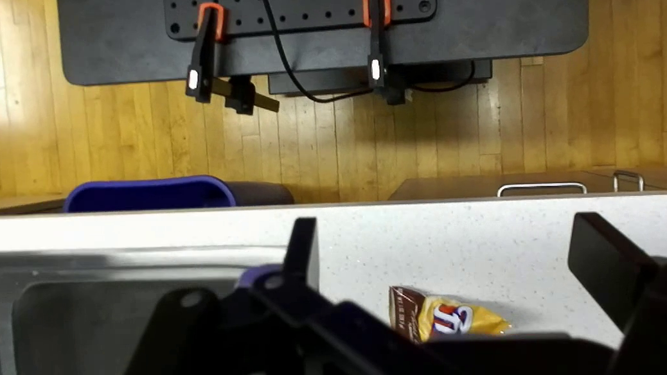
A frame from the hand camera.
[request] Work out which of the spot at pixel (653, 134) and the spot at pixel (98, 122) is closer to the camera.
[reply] The spot at pixel (653, 134)
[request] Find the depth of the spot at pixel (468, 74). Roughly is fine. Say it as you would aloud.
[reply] Four feet
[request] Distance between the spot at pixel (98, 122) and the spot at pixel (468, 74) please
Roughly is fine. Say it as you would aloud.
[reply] Four feet
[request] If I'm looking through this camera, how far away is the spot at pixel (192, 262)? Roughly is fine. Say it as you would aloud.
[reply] Two feet
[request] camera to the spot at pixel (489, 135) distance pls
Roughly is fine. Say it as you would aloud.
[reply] Four feet
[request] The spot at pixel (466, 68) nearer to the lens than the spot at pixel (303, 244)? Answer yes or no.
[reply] No
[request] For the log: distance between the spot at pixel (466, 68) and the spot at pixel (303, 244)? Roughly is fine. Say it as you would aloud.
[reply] Four feet
